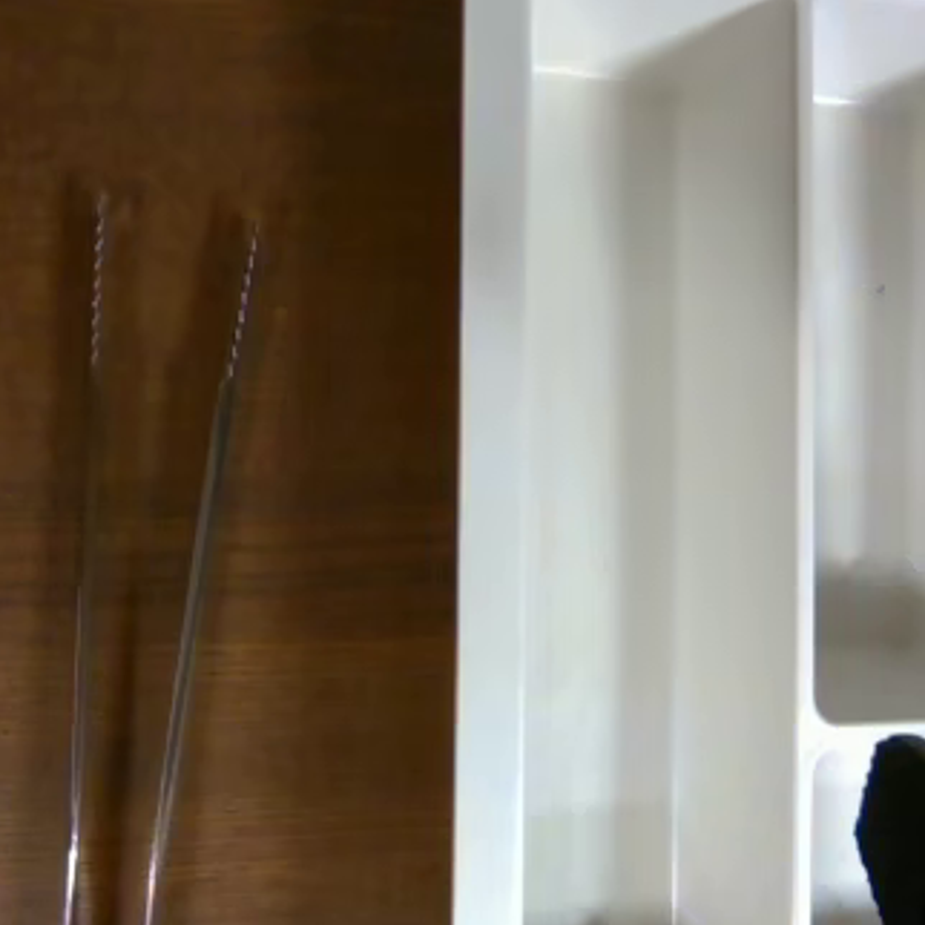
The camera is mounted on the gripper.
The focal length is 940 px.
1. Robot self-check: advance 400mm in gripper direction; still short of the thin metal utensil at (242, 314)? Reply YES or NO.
NO
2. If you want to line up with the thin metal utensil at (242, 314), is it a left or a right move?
Pretty sure it's left.
